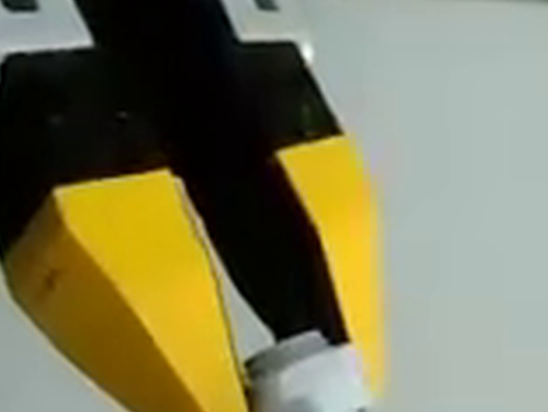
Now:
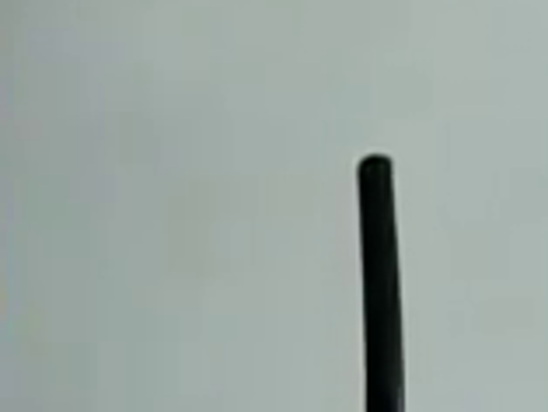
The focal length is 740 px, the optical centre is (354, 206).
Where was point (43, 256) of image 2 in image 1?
hidden
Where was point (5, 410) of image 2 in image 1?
out of view
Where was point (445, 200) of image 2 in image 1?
[507, 339]
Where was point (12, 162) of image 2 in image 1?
hidden
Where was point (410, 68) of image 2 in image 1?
[477, 233]
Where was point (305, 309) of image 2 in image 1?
out of view
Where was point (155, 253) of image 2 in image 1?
hidden
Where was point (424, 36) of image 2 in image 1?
[488, 209]
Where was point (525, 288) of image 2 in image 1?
out of view
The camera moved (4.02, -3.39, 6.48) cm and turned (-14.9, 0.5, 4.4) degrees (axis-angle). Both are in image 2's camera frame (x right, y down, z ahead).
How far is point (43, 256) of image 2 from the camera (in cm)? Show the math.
Match in image 1: hidden, so can't triangulate
Estimated depth: about 27.3 cm
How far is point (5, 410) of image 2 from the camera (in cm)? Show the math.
Match in image 1: out of view, so can't triangulate
Estimated depth: about 23.4 cm
